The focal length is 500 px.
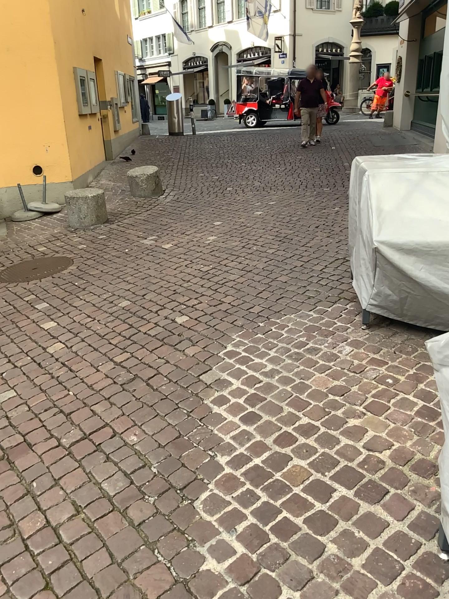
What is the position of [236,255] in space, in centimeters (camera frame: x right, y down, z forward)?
(12, -35, 464)

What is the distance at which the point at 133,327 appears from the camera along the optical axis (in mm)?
3445

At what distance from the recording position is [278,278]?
398cm

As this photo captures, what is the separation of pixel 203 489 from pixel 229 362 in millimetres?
975

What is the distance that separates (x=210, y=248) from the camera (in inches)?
194

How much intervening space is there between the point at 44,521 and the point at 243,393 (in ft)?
3.55

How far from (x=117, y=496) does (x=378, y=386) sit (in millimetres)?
1328

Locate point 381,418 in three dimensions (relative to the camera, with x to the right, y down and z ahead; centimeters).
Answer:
(70, 56, 223)

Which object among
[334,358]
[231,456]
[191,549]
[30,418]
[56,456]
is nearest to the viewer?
[191,549]

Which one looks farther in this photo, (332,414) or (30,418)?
(30,418)

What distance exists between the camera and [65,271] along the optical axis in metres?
4.80

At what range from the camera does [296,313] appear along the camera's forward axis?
11.0 feet

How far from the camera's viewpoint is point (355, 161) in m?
2.90

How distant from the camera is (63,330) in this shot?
3557mm

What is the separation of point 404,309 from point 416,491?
124 centimetres

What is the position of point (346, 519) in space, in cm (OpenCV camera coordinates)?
(43, 79, 175)

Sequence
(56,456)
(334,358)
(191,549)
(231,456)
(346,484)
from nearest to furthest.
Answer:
(191,549), (346,484), (231,456), (56,456), (334,358)

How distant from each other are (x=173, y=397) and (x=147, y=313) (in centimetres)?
115

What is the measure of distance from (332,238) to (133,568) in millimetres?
3602

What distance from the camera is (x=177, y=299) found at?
3822mm

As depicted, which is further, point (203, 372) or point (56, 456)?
point (203, 372)

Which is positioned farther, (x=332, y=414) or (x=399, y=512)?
(x=332, y=414)

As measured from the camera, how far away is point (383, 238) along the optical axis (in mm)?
2594
